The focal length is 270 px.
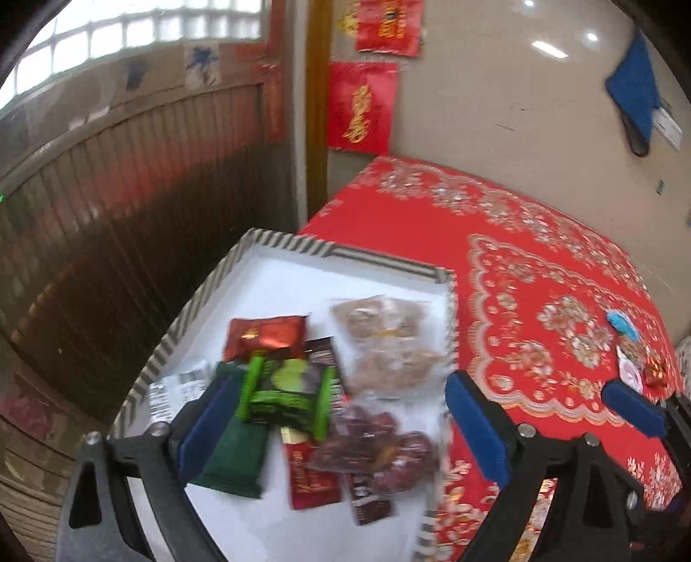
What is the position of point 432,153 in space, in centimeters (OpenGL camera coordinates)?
(22.6, 33.6, -61.6)

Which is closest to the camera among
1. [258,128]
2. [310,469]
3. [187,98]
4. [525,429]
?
[525,429]

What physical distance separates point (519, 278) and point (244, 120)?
0.557 m

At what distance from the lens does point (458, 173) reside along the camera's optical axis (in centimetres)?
59.3

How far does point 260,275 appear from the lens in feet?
0.922

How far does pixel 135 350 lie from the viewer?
33.1 cm

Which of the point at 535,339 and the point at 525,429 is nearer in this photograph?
the point at 525,429

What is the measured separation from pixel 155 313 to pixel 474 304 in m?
0.482

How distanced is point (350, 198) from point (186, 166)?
0.283m

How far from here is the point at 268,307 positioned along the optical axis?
0.823 feet

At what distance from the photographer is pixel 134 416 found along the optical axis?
0.137 metres

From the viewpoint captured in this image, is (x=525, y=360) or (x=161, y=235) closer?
(x=525, y=360)

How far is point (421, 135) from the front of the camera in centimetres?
59.5

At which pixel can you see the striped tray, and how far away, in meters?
[346, 253], 0.275 meters

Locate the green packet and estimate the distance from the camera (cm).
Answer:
(285, 393), 15.5 cm

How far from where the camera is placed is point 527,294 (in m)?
0.294

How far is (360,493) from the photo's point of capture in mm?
134

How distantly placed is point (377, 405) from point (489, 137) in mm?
665

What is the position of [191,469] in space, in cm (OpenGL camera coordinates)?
(-4.8, -5.7, -5.7)
